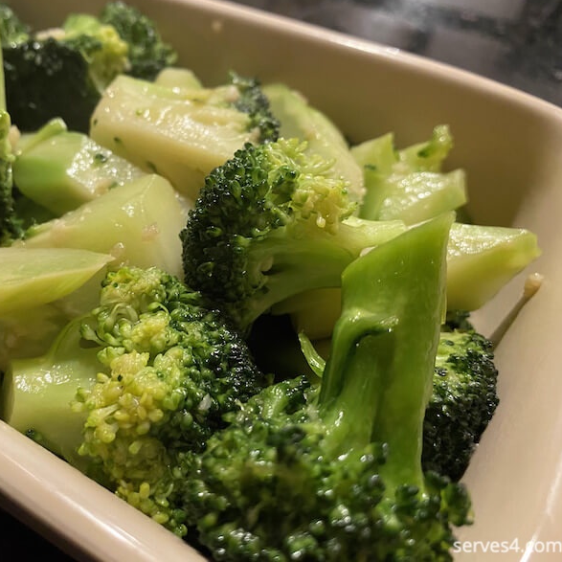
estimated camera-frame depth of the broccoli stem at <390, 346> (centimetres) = 17.9
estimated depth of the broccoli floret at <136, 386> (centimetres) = 18.0
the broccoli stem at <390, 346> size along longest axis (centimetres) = 4.5
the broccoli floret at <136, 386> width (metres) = 0.039
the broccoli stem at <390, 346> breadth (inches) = 0.7
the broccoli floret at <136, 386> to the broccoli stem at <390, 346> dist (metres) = 0.045
